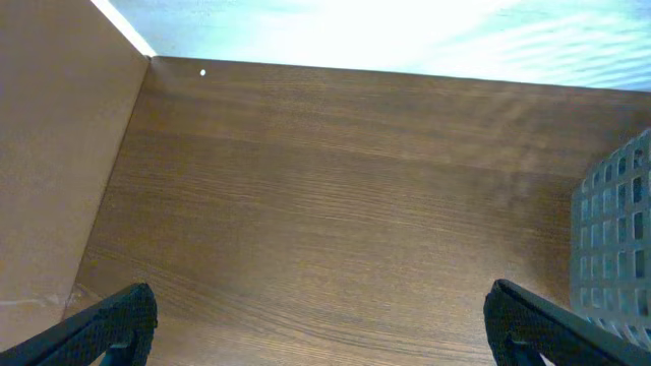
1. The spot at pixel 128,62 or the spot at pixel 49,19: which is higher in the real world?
The spot at pixel 49,19.
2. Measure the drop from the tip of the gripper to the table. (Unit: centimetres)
Approx. 38 cm.
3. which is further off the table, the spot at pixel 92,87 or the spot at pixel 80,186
The spot at pixel 92,87.
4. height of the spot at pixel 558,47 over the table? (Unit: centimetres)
Approx. 8 cm.
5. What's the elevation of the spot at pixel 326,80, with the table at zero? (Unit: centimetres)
Approx. 0 cm.
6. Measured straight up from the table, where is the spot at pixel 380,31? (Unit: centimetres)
Approx. 9 cm.
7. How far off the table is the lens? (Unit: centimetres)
Approx. 48 cm.
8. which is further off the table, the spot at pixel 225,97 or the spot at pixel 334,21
The spot at pixel 334,21.
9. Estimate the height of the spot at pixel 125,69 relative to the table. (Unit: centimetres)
Approx. 4 cm.
